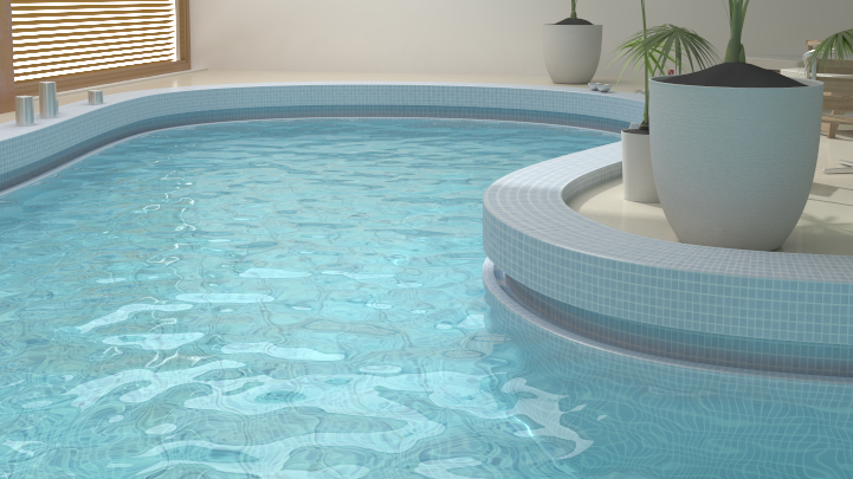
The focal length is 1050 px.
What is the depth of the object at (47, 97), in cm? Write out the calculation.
Opposite edges: (47, 81), (49, 117)
Actual size ~ 26.1 cm
Apparent size = sqrt((49 - 47)**2 + (117 - 81)**2) = 36 px
Depth = focal length * actual size / apparent size = 1050 * 26.1 / 36 = 761.2 cm
